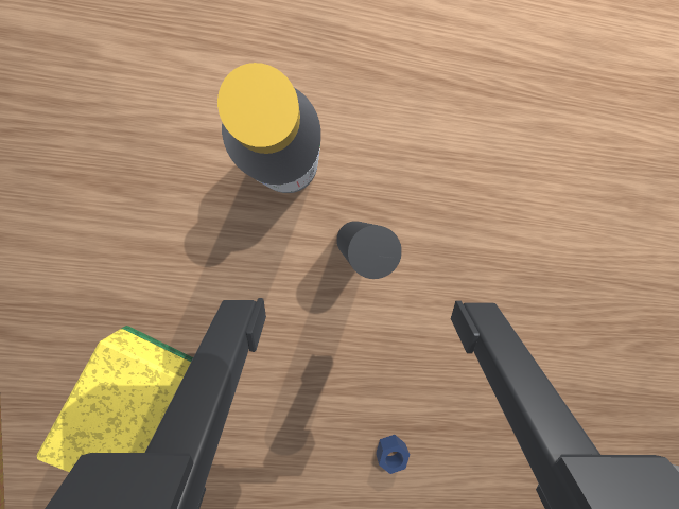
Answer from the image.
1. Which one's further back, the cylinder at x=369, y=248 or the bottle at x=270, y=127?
The cylinder
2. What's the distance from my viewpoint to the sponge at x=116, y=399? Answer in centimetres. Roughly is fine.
22 centimetres
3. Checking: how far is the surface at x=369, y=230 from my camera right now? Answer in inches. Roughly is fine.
7 inches
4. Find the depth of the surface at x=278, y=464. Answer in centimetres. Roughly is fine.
27 centimetres
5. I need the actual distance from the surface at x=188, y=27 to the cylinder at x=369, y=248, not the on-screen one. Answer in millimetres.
212 millimetres
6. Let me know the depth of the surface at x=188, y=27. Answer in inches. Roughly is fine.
9 inches
